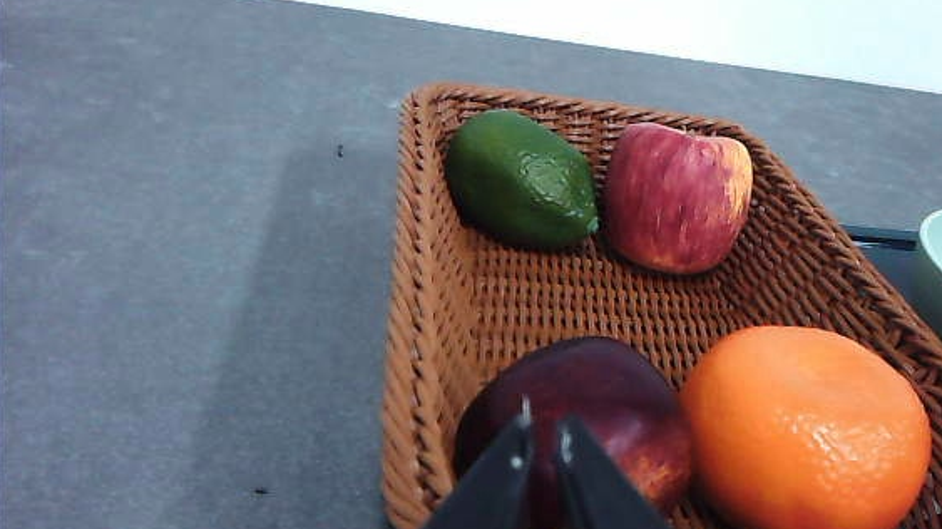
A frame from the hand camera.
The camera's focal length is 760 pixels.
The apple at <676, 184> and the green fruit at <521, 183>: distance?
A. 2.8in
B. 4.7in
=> A. 2.8in
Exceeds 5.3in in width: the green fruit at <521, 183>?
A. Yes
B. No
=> B. No
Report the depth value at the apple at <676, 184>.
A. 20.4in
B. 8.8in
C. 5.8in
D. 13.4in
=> D. 13.4in
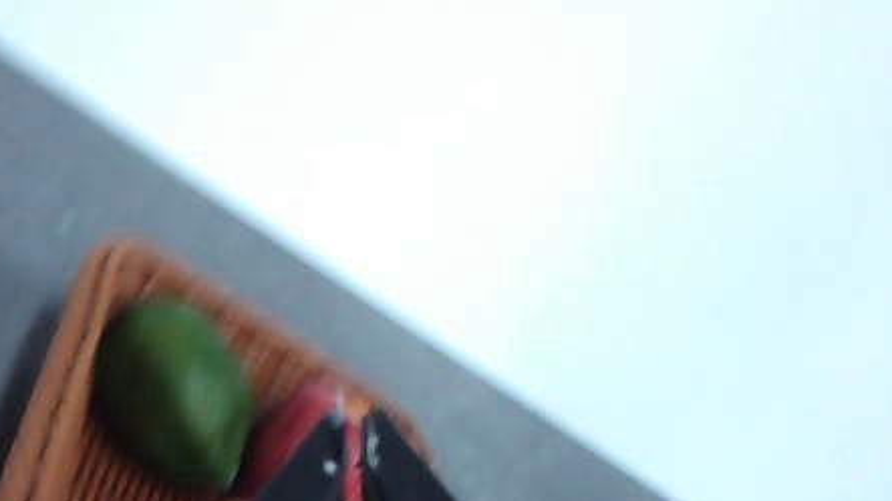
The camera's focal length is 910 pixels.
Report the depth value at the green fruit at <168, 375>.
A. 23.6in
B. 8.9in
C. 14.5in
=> C. 14.5in
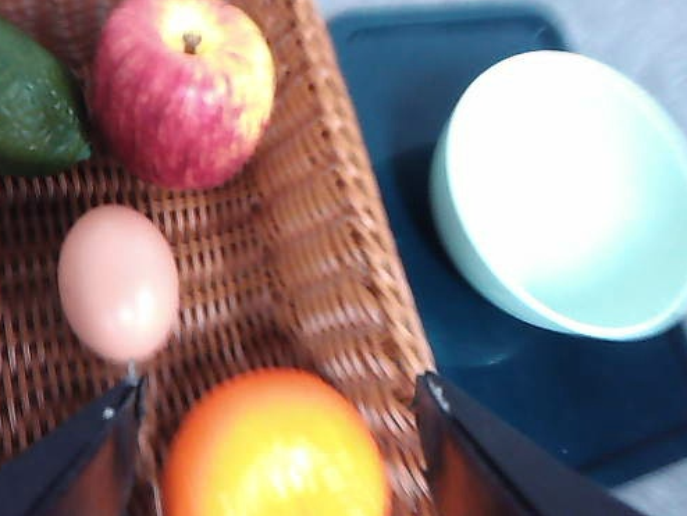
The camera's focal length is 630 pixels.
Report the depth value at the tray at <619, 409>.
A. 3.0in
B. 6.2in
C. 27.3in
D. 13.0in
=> D. 13.0in
